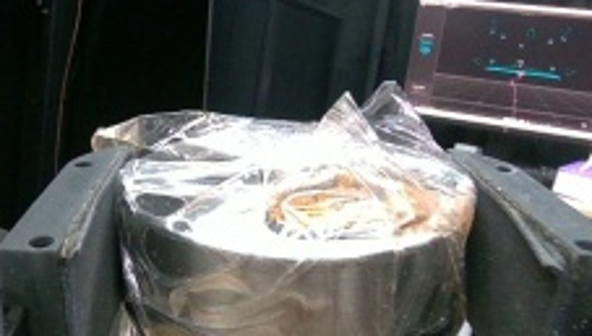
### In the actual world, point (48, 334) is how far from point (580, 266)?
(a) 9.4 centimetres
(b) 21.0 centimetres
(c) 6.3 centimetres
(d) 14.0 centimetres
(c)

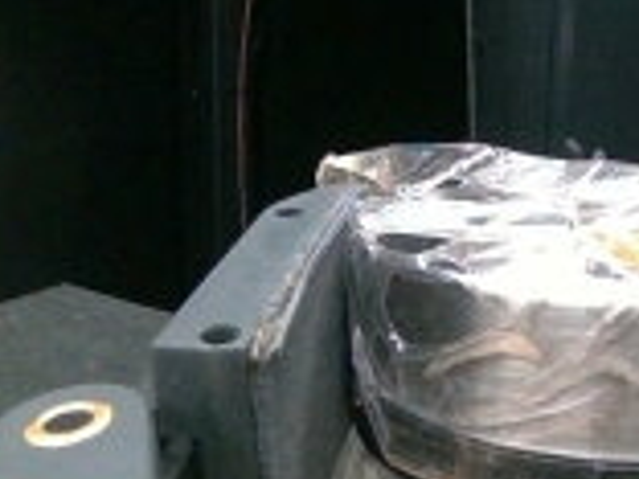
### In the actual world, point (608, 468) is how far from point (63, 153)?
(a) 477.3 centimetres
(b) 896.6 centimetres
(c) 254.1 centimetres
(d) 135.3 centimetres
(d)

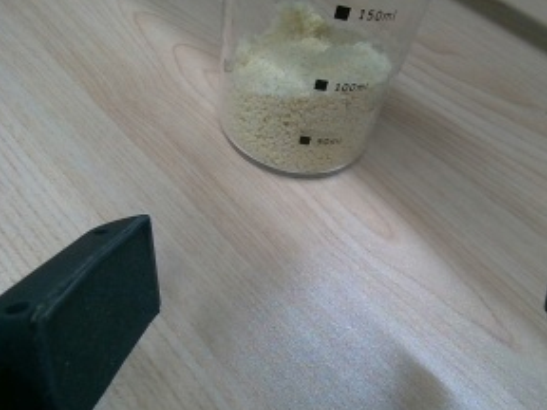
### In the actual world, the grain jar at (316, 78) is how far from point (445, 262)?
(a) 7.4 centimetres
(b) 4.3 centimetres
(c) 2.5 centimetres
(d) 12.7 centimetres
(a)

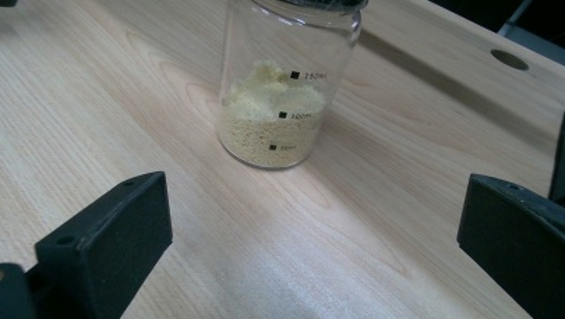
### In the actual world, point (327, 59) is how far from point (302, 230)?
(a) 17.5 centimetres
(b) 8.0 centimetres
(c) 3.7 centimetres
(b)

